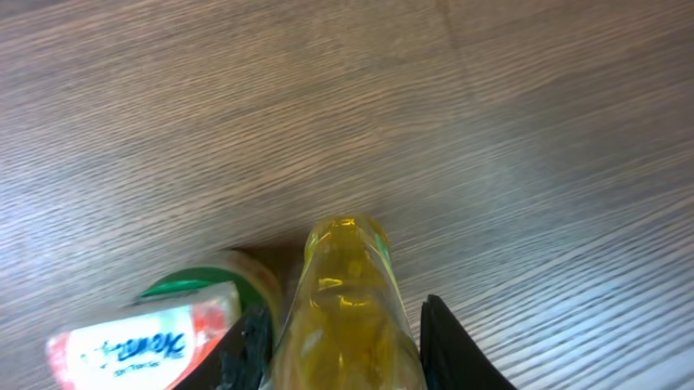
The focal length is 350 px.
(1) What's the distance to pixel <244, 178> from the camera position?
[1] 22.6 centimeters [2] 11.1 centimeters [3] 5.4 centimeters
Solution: [1]
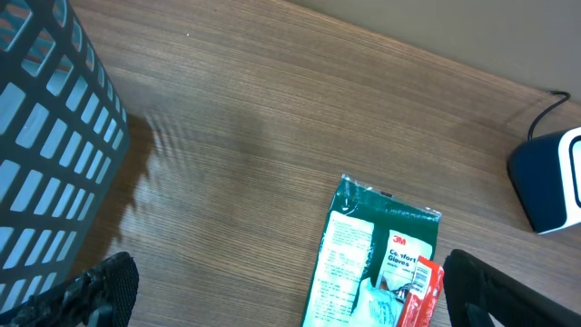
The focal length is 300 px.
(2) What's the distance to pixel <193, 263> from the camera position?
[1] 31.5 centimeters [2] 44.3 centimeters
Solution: [1]
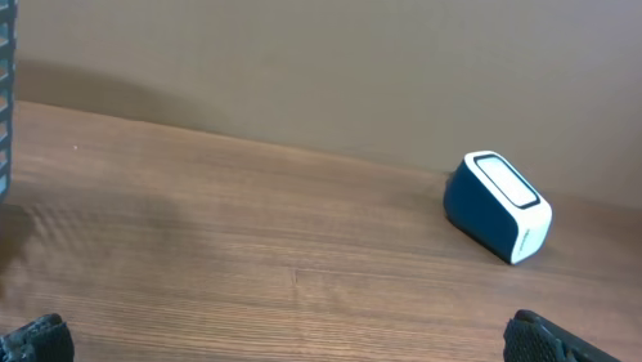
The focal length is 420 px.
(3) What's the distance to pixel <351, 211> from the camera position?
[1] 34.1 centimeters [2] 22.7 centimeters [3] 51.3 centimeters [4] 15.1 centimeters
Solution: [3]
